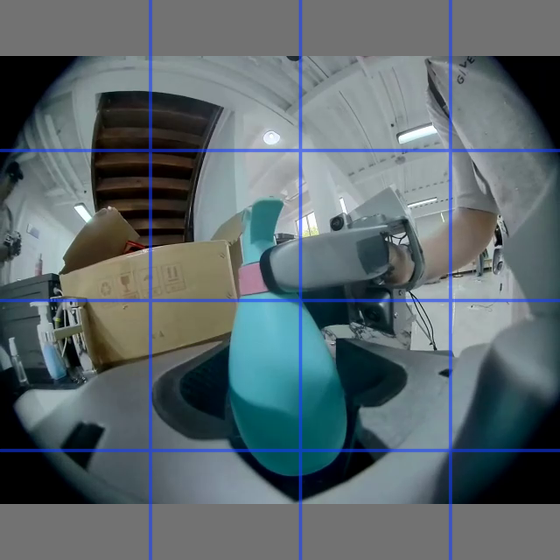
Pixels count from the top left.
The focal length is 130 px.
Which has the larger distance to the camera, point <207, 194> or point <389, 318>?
point <207, 194>
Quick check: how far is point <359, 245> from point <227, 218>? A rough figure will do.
90 cm
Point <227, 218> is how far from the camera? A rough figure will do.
78 cm
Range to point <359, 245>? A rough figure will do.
6 cm
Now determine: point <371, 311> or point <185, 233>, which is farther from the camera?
point <185, 233>
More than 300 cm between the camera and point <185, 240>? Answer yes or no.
no
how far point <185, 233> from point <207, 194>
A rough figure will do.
80 cm
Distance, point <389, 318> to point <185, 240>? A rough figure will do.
230 cm
